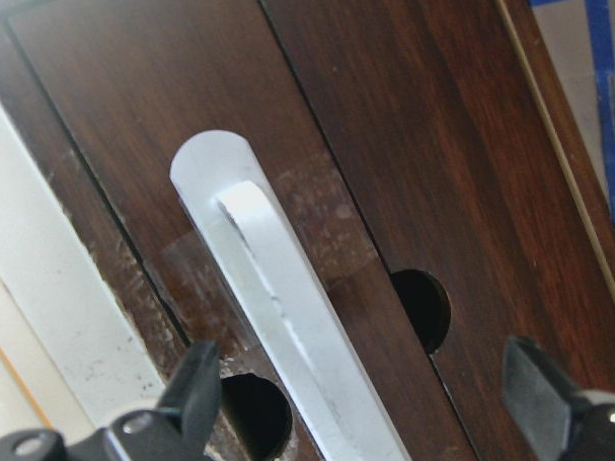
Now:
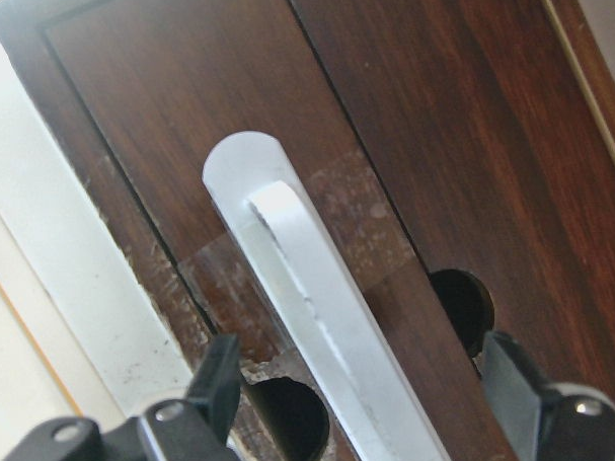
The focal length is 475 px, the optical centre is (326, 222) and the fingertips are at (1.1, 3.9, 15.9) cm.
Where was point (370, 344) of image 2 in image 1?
[334, 342]
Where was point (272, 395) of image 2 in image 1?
[235, 391]
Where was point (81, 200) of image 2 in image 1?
[43, 193]
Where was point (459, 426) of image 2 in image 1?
[416, 419]
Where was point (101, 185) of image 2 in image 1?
[65, 180]
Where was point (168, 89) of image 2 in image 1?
[136, 84]
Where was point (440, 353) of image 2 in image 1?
[399, 349]
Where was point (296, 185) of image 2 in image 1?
[264, 185]
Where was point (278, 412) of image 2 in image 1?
[241, 408]
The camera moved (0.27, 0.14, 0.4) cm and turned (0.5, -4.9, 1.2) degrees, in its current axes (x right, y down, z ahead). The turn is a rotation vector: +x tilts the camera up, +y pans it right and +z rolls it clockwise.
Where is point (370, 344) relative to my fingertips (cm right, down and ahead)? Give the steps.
Same point in image 1: (334, 342)
Lens distortion: small
With the camera's turn undone = (334, 342) rotated by (-0.5, 4.9, -1.2) degrees = (377, 346)
Parallax in x = 377 - 370 = 7 px, too small to triangulate
Depth by eye ~ 14.3 cm
Right of the camera = (x - centre x) * depth / focal length = (370 - 326) * 14.3 / 475 = 1.3 cm
Down from the camera = (y - centre y) * depth / focal length = (344 - 222) * 14.3 / 475 = 3.7 cm
Offset = (right, down, depth) - fingertips = (1.3, 3.7, 14.3) - (1.1, 3.9, 15.9) = (0.2, -0.2, -1.6) cm
Would the fingertips close on that exact spot? yes
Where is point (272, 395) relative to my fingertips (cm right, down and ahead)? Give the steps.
Same point in image 1: (235, 391)
Lens distortion: small
With the camera's turn undone = (235, 391) rotated by (-0.5, 4.9, -1.2) degrees = (280, 395)
Parallax in x = 280 - 272 = 8 px, too small to triangulate
Depth by eye ~ 17.4 cm
Right of the camera = (x - centre x) * depth / focal length = (272 - 326) * 17.4 / 475 = -2.0 cm
Down from the camera = (y - centre y) * depth / focal length = (395 - 222) * 17.4 / 475 = 6.3 cm
Offset = (right, down, depth) - fingertips = (-2.0, 6.3, 17.4) - (1.1, 3.9, 15.9) = (-3.1, 2.4, 1.5) cm
Would the fingertips close on that exact spot? no
